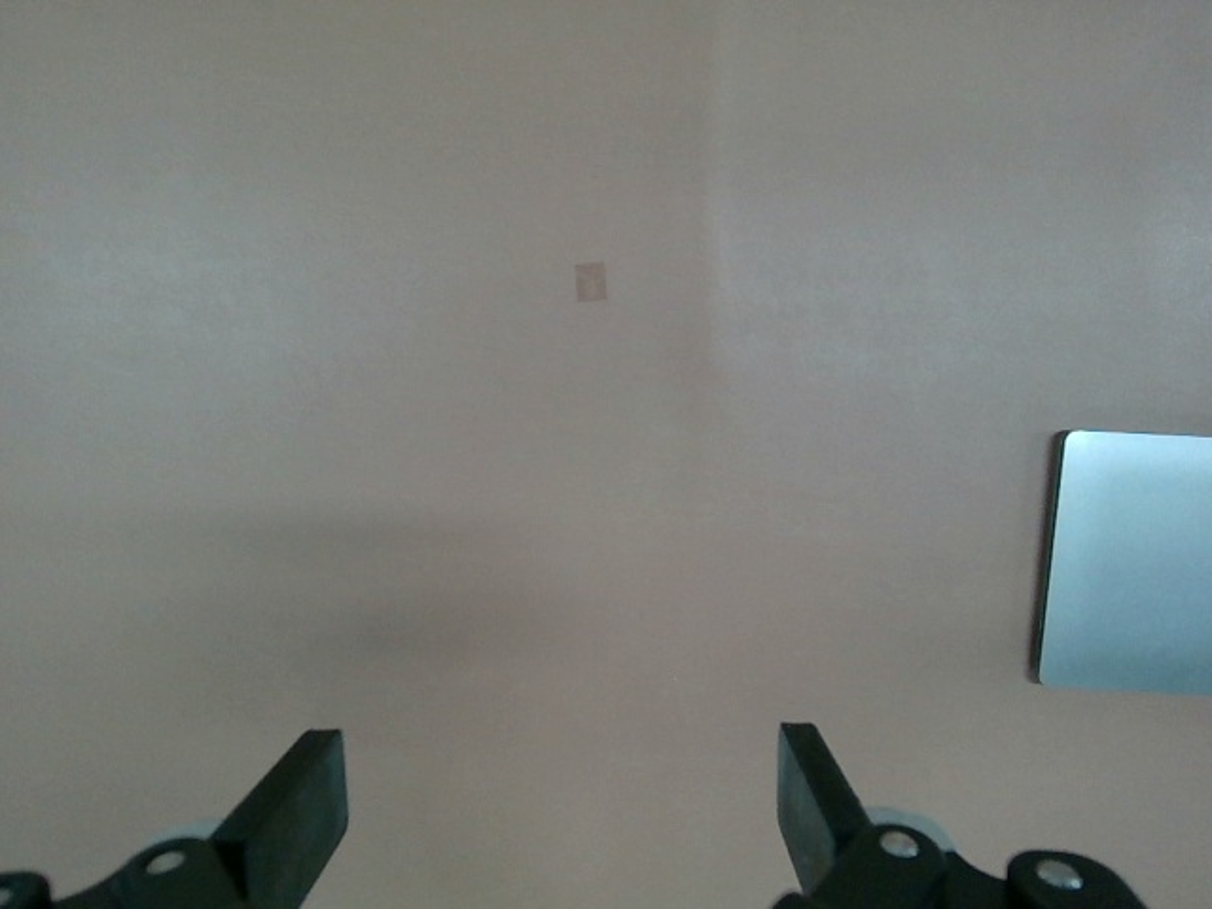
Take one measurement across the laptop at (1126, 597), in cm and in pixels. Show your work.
Actual size ≈ 20.9 cm
Endpoints: (1122, 689), (1135, 434)
Size in the image = √((1135 − 1122)² + (689 − 434)²) = 255 px
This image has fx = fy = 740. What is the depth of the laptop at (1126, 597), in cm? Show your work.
Depth = focal length × actual size / size in the image = 740 × 20.9 / 255 = 60.7 cm
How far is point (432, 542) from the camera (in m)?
0.601
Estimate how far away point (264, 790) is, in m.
0.122
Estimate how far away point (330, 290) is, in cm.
58.3
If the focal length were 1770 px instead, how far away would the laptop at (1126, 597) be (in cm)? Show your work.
Depth = focal length × actual size / size in the image = 1770 × 20.9 / 255 = 145.1 cm
